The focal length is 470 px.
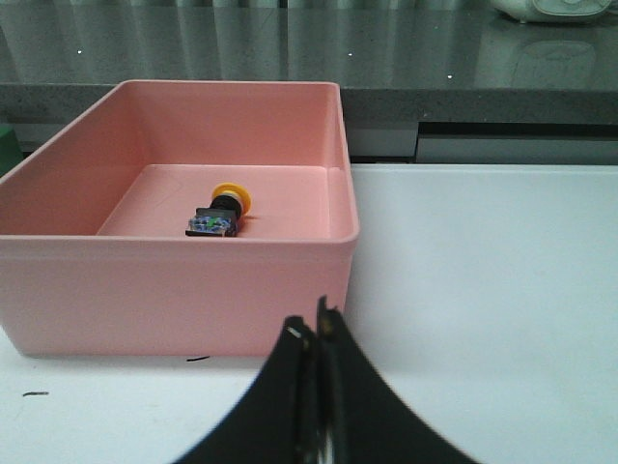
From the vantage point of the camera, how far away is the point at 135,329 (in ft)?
1.006

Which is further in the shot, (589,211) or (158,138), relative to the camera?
(158,138)

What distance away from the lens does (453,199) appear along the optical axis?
0.509 metres

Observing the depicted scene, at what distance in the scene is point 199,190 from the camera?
518 mm

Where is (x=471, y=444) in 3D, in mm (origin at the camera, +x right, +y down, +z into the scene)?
(94, 127, 274)

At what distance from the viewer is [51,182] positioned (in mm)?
375

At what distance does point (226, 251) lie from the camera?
269 mm

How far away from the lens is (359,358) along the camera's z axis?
0.090 meters

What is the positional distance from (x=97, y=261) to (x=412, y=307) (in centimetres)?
22.7

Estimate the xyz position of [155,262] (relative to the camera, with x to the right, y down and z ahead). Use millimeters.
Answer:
(-86, 24, 275)

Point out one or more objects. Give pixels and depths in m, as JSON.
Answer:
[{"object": "button", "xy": [221, 212], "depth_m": 0.421}, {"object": "pink bin", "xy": [192, 280], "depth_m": 0.282}]

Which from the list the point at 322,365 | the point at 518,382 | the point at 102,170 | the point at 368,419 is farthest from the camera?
the point at 102,170

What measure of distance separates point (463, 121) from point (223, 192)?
0.963 feet

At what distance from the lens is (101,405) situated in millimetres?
293

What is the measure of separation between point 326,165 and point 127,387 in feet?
1.116

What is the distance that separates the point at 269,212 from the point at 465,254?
19.2 cm

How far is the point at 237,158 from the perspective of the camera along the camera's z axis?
0.566 m

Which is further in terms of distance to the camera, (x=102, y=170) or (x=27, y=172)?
(x=102, y=170)
